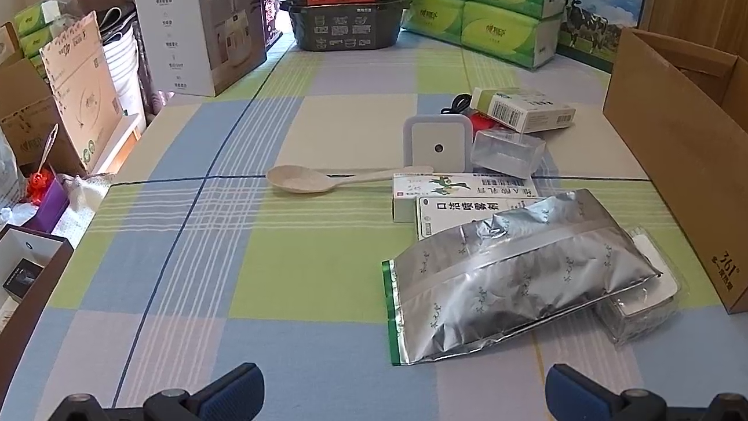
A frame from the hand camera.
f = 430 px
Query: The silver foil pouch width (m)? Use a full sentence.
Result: A grasp on the silver foil pouch requires a jaw opening of about 0.076 m.
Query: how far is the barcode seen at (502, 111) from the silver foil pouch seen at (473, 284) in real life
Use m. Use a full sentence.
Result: Taking depth into account, the silver foil pouch seen at (473, 284) and the barcode seen at (502, 111) are 0.232 m apart.
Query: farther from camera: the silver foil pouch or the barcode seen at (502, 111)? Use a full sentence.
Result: From the camera's viewpoint, the farther of the silver foil pouch and the barcode seen at (502, 111) is the barcode.
